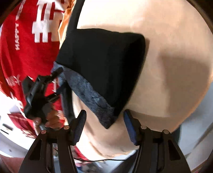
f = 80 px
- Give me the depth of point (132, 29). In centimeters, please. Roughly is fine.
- 7 cm.
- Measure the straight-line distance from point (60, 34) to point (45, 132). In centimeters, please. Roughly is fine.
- 34 cm.
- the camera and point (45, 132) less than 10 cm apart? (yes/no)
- Yes.
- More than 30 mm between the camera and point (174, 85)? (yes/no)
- Yes.
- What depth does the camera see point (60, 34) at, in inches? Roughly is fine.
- 9 in.
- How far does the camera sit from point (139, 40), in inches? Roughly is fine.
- 3 in.
